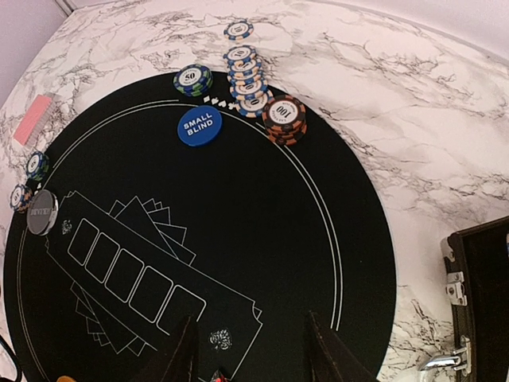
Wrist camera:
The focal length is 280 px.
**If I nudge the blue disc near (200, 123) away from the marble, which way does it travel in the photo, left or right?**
left

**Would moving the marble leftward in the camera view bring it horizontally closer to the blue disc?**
yes

